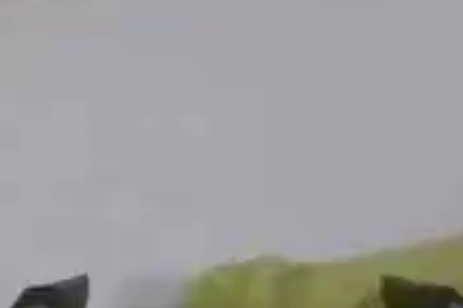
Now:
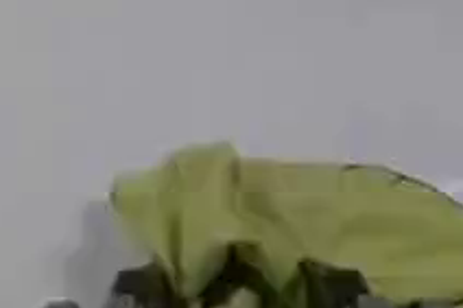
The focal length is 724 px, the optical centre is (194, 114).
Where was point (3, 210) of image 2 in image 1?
out of view
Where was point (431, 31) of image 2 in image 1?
out of view
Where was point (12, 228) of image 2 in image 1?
out of view
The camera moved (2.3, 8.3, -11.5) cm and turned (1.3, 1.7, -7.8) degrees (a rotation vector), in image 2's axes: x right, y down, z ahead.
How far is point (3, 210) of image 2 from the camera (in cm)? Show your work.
Match in image 1: out of view, so can't triangulate
Depth ≈ 25.7 cm
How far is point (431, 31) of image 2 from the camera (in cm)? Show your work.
Match in image 1: out of view, so can't triangulate
Depth ≈ 39.6 cm
